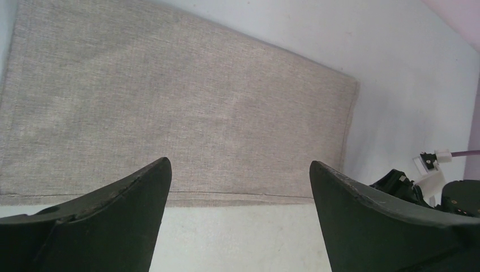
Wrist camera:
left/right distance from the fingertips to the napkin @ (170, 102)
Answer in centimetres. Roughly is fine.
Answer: left 9 cm
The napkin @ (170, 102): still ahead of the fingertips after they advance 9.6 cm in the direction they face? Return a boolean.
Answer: true
